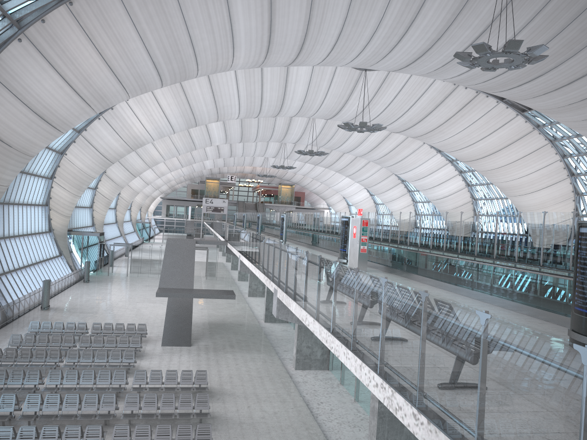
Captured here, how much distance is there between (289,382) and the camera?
2050 centimetres

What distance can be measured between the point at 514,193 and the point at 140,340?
4404 centimetres

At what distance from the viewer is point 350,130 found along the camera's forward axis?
42.0 metres

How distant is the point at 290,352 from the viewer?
83.7 feet

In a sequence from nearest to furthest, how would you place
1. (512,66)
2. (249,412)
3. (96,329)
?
(249,412) → (512,66) → (96,329)

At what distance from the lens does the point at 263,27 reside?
86.2ft

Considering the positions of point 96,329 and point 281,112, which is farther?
point 281,112

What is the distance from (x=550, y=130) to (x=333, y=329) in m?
45.1

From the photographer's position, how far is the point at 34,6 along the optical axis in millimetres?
20693

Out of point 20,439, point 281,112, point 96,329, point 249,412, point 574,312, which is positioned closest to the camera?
point 574,312

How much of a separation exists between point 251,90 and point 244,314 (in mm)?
19581

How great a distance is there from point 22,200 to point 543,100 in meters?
37.0

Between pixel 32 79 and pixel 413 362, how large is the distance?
24.4 metres

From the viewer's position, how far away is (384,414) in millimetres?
12817

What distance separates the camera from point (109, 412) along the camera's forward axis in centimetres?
1599

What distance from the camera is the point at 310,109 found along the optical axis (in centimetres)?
4786

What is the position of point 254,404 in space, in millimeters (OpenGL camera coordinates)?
(-1381, -6503, -17882)

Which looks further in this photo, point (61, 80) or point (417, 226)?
point (61, 80)

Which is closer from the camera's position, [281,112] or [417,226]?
[417,226]

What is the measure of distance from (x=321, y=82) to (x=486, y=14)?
1825 centimetres

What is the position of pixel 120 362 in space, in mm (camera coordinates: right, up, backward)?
(-6943, -5704, -20355)

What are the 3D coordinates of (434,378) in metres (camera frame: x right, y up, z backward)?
(1.19, -1.34, -4.28)

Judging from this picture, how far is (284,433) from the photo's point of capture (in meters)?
15.6
